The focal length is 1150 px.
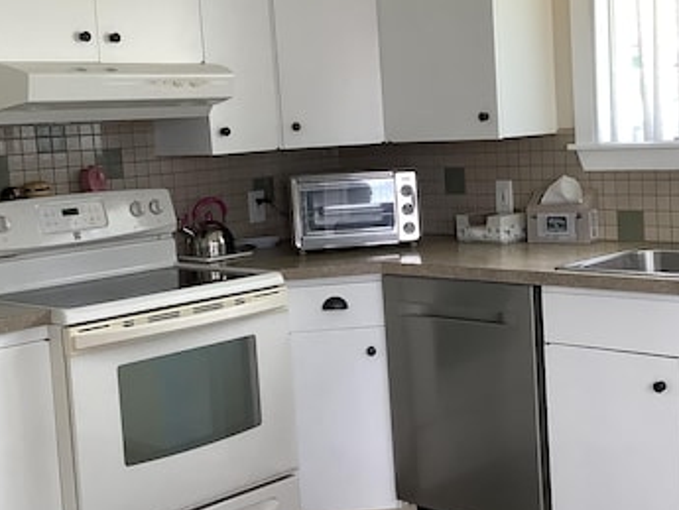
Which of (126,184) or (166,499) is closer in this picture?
(166,499)

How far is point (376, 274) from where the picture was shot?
3699mm

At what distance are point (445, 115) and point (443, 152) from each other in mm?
432

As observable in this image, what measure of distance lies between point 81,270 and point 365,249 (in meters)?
0.94

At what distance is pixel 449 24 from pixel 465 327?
1038 mm

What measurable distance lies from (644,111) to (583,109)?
0.71 feet

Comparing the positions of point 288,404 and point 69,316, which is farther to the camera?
point 288,404

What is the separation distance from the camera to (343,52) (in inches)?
158

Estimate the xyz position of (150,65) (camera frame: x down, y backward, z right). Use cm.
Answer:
(-59, -366, -59)

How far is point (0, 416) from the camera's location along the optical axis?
3.09m

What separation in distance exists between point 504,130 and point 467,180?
522 mm

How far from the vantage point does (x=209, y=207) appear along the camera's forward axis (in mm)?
4244

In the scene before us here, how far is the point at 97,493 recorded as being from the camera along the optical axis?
317 centimetres

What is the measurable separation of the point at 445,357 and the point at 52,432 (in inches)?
45.7

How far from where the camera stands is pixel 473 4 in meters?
3.71

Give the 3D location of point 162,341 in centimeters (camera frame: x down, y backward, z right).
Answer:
(24, -329, -49)

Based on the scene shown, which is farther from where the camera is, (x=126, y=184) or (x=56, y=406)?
(x=126, y=184)

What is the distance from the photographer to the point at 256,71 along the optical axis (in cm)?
396

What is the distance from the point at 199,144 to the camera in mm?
3916

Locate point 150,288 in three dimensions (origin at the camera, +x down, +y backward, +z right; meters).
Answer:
(0.10, -3.48, -0.56)

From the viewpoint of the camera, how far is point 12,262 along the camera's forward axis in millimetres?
3578
